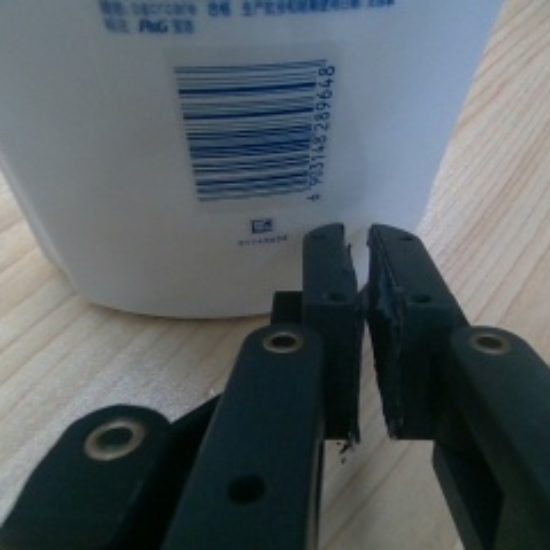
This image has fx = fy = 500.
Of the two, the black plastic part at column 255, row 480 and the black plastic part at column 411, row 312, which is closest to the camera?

The black plastic part at column 255, row 480.

